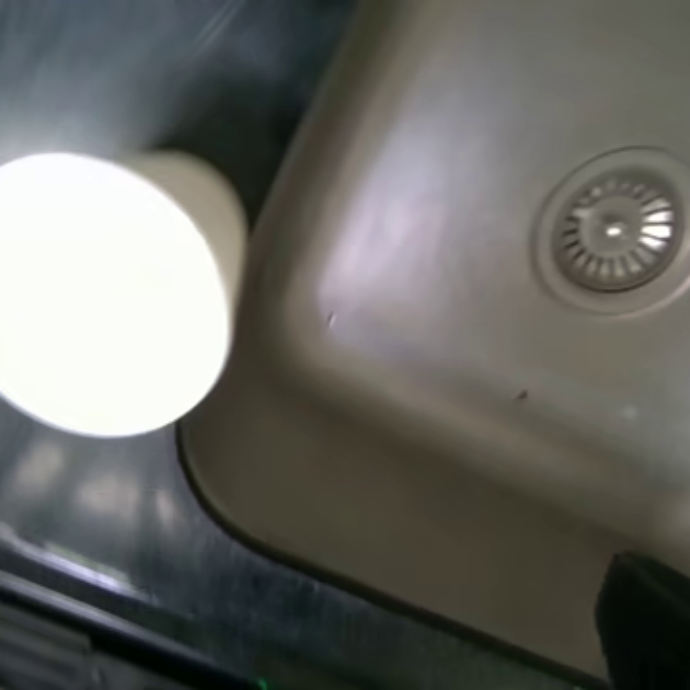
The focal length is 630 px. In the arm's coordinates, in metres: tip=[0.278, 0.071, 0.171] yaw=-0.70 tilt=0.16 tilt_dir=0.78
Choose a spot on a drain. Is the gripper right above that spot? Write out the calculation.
Drain: at (614, 246)
Going straight down, the gripper lands at: (322, 250)
Offset right in the image: about 0.109 m
Offset up in the image: about 0.001 m
Image right, in the arm's axes = (cos(yaw), sin(yaw)) = (cos(-0.70), sin(-0.70)) = (0.765, -0.644)
Image up, in the arm's axes = (-sin(yaw), cos(yaw)) = (0.644, 0.765)
Move = offset right * image right + offset up * image up = 0.109 * (0.765, -0.644) + 0.001 * (0.644, 0.765) = (0.084, -0.069) m
New position = tip + move = (0.278, 0.071) + (0.084, -0.069) = (0.362, 0.002) m
Length of the move = sqrt(0.084^2 + (-0.069)^2) = 0.109 m
Lined up (within 0.02 m)? 0.109 >= 0.02, so no
